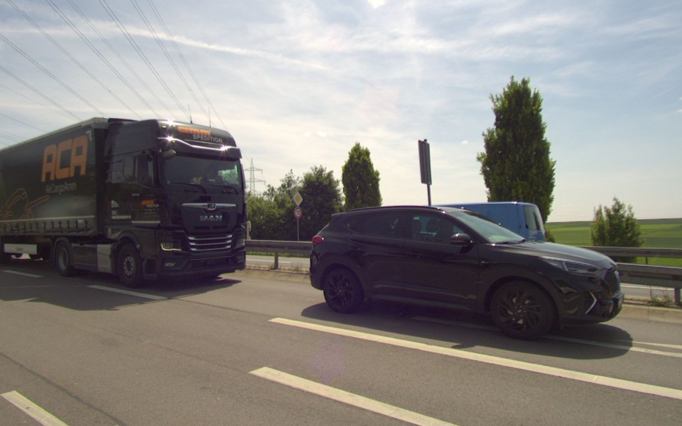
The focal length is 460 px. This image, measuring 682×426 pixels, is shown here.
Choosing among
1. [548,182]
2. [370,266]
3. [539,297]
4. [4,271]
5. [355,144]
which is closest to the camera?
[539,297]

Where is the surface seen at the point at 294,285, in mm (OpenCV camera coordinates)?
(-1051, 1588, 10360)

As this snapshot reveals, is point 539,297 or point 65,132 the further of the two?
point 65,132

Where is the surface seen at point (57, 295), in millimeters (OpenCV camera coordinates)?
(-5969, 1690, 9235)

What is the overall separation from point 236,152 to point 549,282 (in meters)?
7.64

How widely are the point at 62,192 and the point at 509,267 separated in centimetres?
1153

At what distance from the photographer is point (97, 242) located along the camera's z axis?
11984 mm

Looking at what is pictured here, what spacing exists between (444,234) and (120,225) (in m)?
7.28

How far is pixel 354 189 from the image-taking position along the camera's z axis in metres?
30.8

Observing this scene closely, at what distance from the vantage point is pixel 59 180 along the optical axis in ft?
39.7

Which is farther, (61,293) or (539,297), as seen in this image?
(61,293)

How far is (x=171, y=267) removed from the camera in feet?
31.0

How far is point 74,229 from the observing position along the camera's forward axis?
11387 mm

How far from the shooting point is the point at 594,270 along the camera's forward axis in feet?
18.4

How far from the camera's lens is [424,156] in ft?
32.9

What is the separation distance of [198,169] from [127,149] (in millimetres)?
2313

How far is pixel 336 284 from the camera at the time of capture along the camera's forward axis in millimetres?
7261

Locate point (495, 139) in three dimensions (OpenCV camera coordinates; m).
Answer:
(7.93, -3.70, 24.75)

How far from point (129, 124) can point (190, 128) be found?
2.44m

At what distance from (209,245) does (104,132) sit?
3.83 meters

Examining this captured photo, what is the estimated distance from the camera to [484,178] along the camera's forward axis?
2597cm

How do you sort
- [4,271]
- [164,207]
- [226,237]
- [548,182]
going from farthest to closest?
[548,182] > [4,271] > [226,237] > [164,207]

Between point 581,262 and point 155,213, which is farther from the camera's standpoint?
point 155,213
